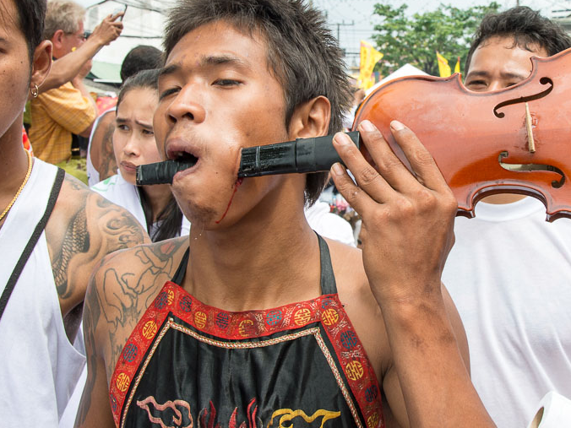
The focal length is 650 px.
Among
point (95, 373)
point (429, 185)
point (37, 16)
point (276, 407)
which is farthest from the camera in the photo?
point (37, 16)

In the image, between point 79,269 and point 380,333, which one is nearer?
point 380,333

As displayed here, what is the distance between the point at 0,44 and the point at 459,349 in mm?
1693

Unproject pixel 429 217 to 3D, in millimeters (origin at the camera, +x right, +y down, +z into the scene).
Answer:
(290, 7, 1304)

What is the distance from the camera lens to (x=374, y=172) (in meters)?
1.33

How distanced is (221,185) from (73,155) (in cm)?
491

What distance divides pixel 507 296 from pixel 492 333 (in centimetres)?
14

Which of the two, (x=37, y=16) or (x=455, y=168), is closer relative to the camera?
(x=455, y=168)

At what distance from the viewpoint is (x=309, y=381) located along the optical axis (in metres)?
1.59

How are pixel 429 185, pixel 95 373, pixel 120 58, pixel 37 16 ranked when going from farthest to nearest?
pixel 120 58
pixel 37 16
pixel 95 373
pixel 429 185

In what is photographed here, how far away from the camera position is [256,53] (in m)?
1.71

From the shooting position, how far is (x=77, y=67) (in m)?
4.72

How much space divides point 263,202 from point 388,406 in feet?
2.00

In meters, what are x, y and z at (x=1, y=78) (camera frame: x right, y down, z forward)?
(-0.92, -0.44, 2.08)

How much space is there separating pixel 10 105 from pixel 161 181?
34.0 inches

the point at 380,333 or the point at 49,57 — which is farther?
the point at 49,57

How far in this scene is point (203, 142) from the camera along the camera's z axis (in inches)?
61.6

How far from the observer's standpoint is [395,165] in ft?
4.32

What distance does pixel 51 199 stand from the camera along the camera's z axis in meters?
2.24

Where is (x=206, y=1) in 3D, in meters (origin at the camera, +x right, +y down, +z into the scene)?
(-0.22, -0.60, 1.82)

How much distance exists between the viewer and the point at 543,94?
159 cm

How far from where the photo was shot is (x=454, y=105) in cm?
166

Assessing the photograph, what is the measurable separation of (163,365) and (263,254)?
1.28 feet
